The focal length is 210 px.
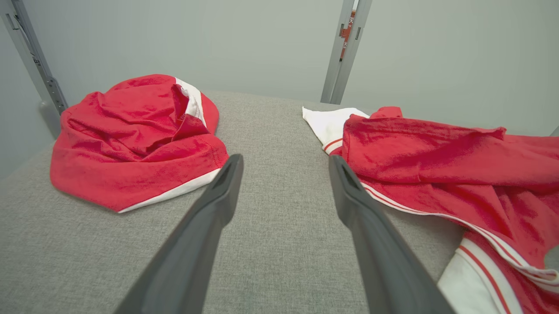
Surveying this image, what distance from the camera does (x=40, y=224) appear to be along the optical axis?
17.6 cm

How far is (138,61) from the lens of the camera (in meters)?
0.693

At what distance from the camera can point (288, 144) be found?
11.72 inches

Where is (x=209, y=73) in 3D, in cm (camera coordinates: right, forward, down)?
(-23.3, 71.6, -25.8)

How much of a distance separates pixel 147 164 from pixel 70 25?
0.778 metres

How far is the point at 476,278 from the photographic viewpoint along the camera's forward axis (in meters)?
0.173

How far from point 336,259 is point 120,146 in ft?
0.819

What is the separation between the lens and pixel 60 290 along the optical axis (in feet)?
0.468

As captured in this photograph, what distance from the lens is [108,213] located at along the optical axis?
190mm

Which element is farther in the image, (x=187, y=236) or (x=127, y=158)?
(x=127, y=158)

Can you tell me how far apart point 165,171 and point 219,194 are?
15.4 cm

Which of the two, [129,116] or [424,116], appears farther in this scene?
[424,116]

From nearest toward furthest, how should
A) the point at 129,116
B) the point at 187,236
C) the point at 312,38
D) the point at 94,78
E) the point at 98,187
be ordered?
the point at 187,236
the point at 98,187
the point at 129,116
the point at 312,38
the point at 94,78

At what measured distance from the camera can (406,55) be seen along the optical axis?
67.2cm

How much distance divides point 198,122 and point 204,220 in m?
0.190

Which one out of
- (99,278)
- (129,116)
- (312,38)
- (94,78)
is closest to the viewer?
(99,278)

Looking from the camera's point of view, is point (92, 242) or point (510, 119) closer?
point (92, 242)

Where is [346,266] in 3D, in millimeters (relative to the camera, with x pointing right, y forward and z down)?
(58, 178, 98)

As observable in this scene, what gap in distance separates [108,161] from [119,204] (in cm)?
5.9

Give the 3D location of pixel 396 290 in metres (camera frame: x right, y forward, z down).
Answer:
(0.029, 0.051, 0.035)

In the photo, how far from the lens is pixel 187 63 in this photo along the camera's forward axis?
697mm

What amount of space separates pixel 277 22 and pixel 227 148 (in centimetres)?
51.7

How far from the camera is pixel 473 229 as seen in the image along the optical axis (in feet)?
0.615
